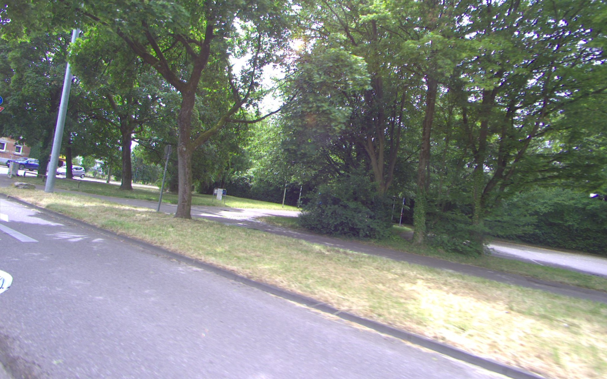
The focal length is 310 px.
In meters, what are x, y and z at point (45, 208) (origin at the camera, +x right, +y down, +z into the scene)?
(-8.48, 0.34, 10.20)

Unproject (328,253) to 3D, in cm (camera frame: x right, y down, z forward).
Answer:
(67, 153, 894)

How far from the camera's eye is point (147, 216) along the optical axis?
36.6 ft

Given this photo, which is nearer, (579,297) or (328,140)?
(579,297)

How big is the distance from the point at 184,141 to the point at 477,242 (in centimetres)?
1208

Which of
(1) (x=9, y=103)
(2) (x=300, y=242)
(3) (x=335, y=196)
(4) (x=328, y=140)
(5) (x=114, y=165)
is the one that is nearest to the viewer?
(2) (x=300, y=242)

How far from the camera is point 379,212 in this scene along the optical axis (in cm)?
1496

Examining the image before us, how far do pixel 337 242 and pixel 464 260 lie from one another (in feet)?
16.1

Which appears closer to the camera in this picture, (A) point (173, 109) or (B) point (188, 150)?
(B) point (188, 150)

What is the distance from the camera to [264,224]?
15649 millimetres

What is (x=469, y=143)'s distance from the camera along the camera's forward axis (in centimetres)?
1293

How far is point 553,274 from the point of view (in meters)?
11.3

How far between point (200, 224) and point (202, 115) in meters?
15.1

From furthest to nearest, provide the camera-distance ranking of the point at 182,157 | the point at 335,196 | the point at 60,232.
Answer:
the point at 335,196 → the point at 182,157 → the point at 60,232

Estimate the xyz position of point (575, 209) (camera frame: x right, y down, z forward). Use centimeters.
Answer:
(2669, 106, 3077)

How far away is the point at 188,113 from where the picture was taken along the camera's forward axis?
1077 cm

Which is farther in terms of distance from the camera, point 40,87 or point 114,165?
point 114,165

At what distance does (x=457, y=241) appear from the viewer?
1298 centimetres

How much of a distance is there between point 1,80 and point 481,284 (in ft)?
90.5

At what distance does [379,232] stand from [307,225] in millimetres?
3492

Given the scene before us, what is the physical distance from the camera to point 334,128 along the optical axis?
8.80 m

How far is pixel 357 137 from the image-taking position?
15.3m

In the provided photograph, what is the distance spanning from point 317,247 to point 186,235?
3848 mm
